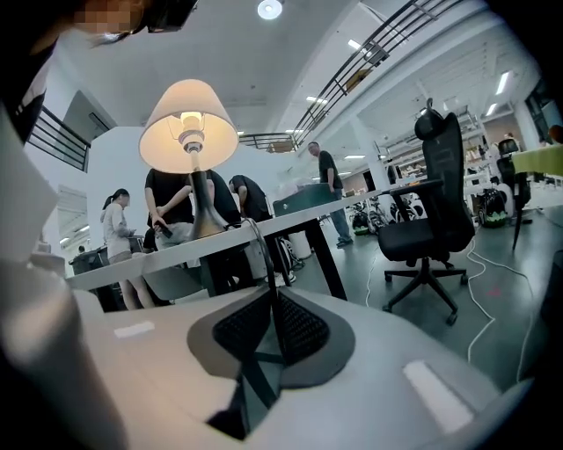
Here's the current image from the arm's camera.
The distance between the lens and the spot at (241,129) is 19.9 ft.
Looking through the camera, the spot at (284,192) is about 1.9 ft away.
The camera is separated from the spot at (368,113) by 6.7 ft.
Of the spot at (289,111) and the spot at (337,125), the more remote from the camera is the spot at (289,111).
The vector from the spot at (368,177) to the spot at (241,129) has a length of 20.9 ft.
